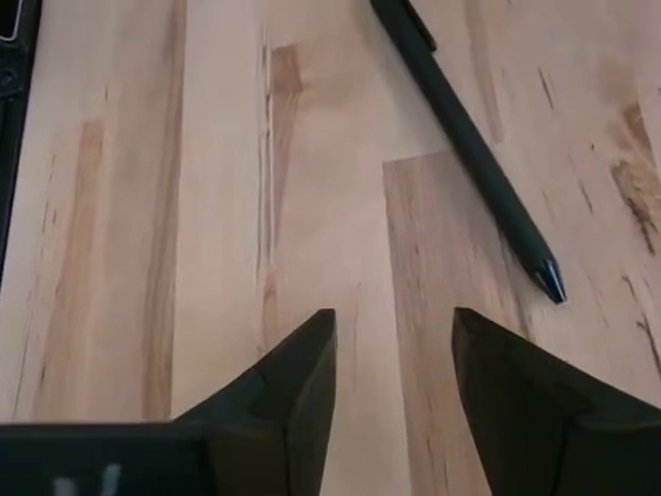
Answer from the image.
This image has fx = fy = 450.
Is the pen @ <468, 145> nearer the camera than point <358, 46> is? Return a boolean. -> True
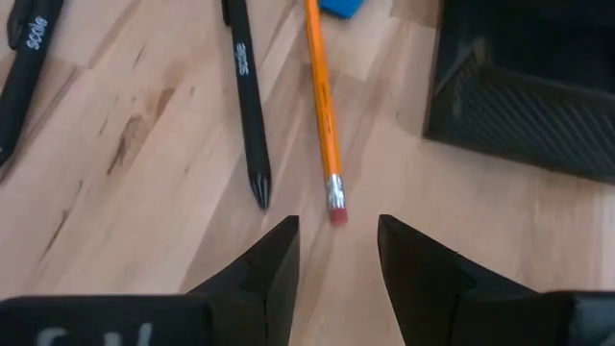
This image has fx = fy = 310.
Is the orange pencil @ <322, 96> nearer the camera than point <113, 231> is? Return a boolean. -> False
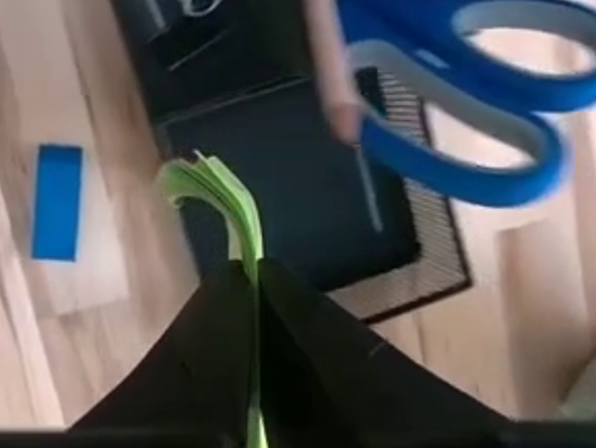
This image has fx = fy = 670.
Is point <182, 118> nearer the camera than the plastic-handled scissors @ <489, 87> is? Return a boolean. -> False
